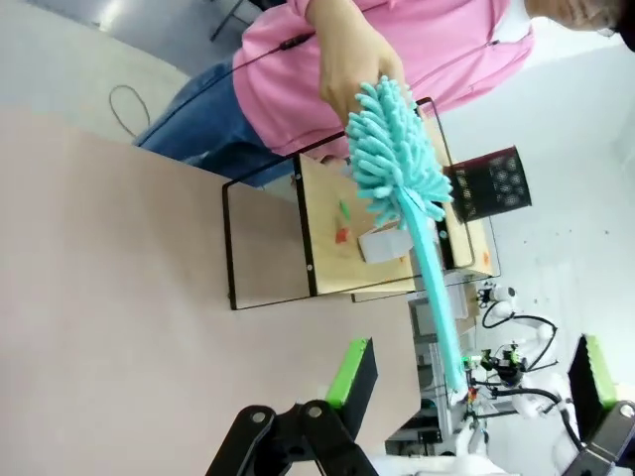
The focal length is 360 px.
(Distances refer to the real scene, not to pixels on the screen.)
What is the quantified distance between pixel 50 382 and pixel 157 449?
190 mm

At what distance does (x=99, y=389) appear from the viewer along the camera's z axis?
35.7 centimetres

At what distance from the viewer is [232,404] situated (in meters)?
0.578

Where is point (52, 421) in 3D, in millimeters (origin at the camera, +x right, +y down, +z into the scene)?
(-292, 177, 274)

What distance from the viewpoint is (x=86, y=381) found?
34.2cm

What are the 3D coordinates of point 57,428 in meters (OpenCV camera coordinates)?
(-0.289, 0.186, 0.277)

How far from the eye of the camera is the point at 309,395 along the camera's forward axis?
748 millimetres

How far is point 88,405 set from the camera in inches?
13.07

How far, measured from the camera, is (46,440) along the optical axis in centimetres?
25.7

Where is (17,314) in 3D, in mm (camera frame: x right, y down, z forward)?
(-321, 61, 272)

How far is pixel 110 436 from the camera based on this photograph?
34.6 centimetres

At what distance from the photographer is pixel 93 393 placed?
34.6cm

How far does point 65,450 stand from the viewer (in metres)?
0.276
